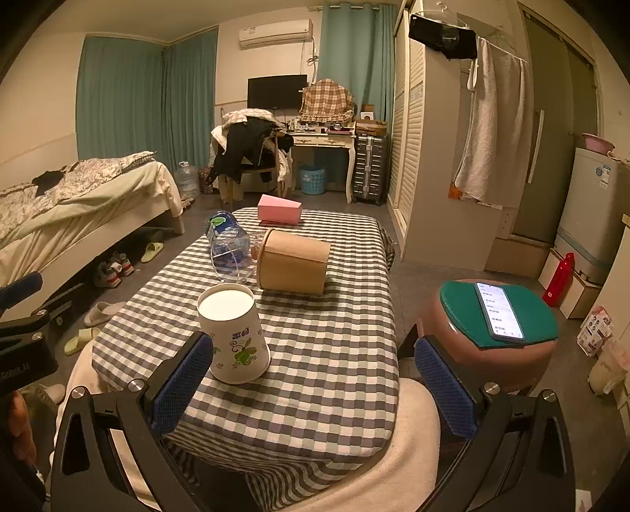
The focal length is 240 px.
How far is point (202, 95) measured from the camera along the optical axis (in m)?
2.443

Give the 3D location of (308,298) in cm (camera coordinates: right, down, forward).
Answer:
(-0.9, 4.6, 32.9)

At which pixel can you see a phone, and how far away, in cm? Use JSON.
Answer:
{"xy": [498, 309], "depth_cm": 35.0}

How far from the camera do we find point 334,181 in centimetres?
261.6

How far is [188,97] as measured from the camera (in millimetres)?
2470

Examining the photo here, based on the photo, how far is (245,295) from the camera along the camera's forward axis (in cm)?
21.3

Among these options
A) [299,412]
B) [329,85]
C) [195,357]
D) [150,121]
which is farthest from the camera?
[150,121]

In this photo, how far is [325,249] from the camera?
0.306 meters

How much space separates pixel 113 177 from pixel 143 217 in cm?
35.5

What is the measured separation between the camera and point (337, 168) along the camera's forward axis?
251.3cm

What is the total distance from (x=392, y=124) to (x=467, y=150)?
1525mm

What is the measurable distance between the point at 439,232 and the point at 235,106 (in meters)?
2.732

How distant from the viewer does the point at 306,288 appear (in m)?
0.308

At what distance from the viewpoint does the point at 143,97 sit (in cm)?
206.0

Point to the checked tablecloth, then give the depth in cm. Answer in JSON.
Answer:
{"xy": [335, 355], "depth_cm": 24.5}

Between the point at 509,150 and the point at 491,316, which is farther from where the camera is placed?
the point at 509,150

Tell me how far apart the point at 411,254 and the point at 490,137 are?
840 millimetres

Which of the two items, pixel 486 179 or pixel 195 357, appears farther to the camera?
pixel 486 179

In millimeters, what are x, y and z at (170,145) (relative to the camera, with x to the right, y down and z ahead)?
(-2184, -1804, 2867)
